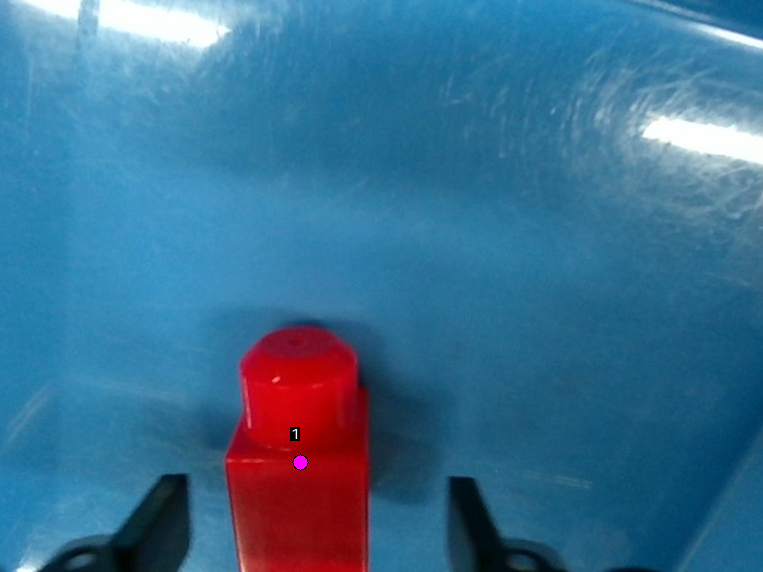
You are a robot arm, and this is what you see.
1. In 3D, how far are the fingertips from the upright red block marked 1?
4.9 centimetres
